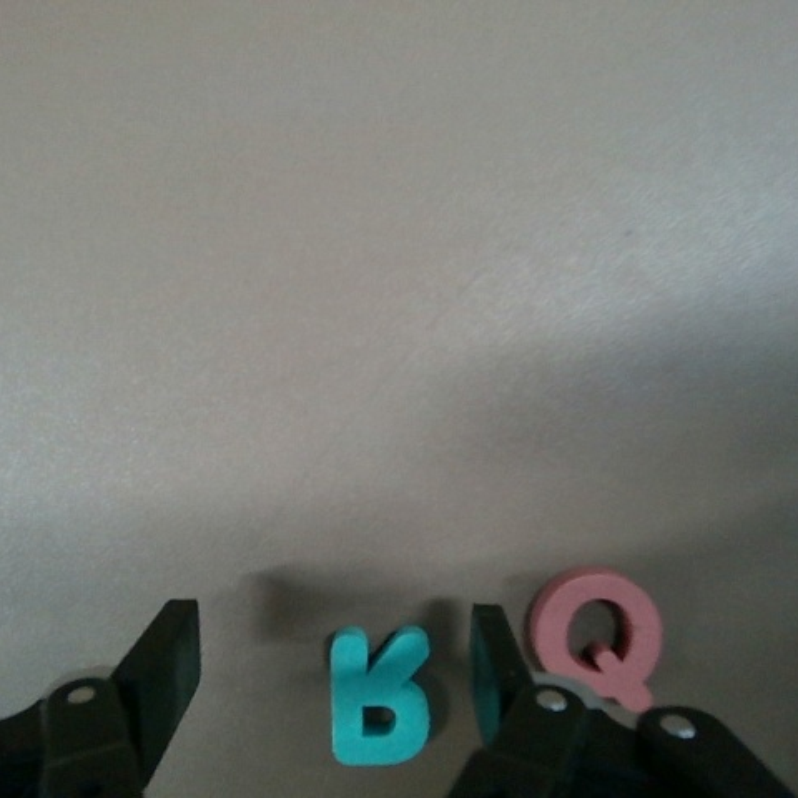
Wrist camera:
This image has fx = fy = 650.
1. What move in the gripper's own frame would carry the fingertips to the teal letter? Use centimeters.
Right 1.1 centimeters; down 1.8 centimeters; forward 0.4 centimeters.
